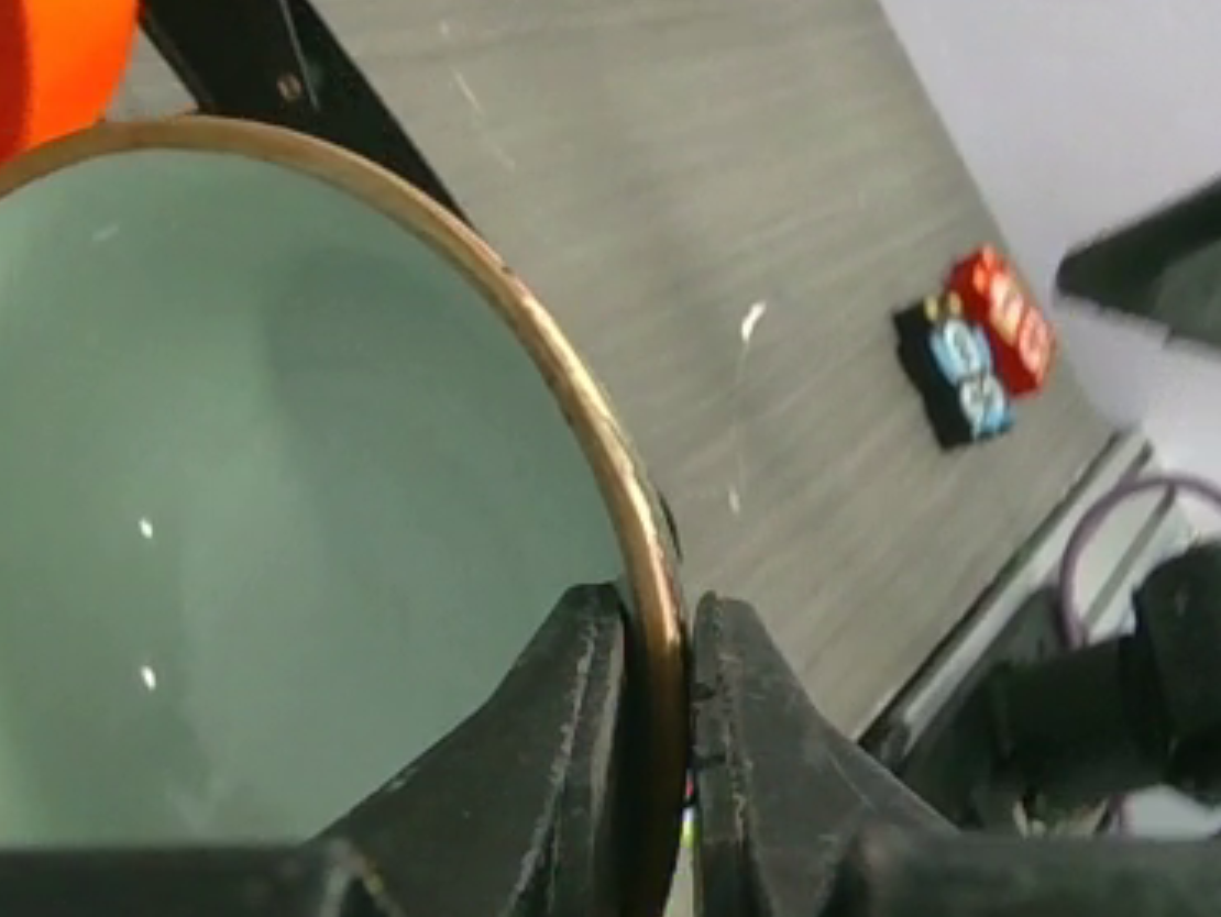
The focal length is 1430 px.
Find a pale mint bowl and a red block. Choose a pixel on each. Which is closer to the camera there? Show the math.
Pale mint bowl: at (222, 476), depth ≈ 19.3 cm
Red block: at (988, 291), depth ≈ 71.1 cm
Compare the depths: 19.3 < 71.1
Answer: pale mint bowl
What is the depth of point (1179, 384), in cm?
81.6
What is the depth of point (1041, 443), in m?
0.738
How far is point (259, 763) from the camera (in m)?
0.199
